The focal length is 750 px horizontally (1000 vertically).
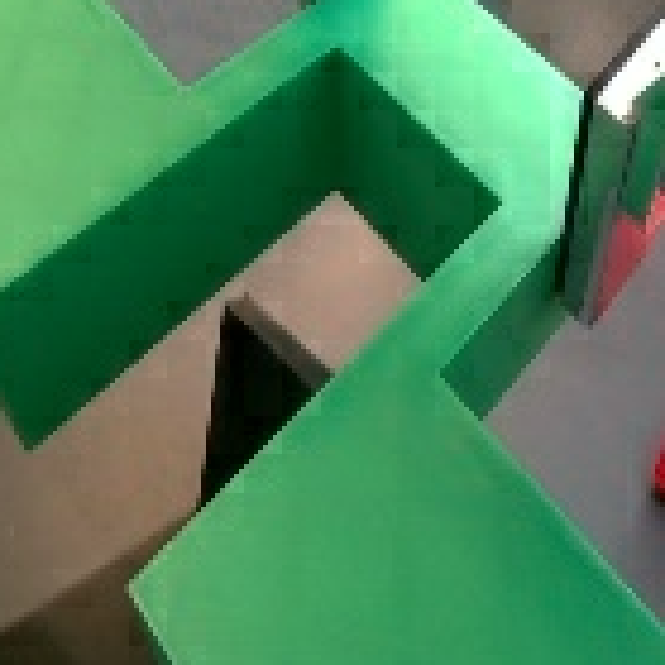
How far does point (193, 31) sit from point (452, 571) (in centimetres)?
29.0

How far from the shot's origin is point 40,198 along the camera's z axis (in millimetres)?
128

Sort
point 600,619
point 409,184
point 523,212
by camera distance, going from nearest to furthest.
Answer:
point 600,619 < point 523,212 < point 409,184

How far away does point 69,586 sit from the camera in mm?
168

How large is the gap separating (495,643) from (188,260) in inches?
3.15

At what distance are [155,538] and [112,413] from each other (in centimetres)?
3.9

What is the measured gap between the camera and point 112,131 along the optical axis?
135mm

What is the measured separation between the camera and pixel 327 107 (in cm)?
15.1

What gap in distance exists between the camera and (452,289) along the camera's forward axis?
11.8cm

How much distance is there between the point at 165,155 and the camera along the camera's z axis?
0.131 m

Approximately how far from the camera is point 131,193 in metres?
0.127

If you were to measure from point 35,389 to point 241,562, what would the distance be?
0.054m

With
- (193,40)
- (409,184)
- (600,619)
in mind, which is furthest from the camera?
(193,40)

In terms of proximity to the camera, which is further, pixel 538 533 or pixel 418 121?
pixel 418 121

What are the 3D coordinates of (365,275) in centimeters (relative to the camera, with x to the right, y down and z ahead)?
(1.4, -1.7, 29.5)

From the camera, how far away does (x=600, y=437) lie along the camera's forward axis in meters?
0.251

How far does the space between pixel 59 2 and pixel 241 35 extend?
0.723 feet

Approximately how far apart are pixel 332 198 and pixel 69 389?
21.0cm

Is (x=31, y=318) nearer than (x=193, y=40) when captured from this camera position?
Yes

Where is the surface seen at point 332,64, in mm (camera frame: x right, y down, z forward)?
(0, -40, 146)

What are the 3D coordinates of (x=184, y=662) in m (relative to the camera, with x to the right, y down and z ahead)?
(-0.017, 0.029, 0.093)

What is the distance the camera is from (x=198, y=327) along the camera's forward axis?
24.4 centimetres
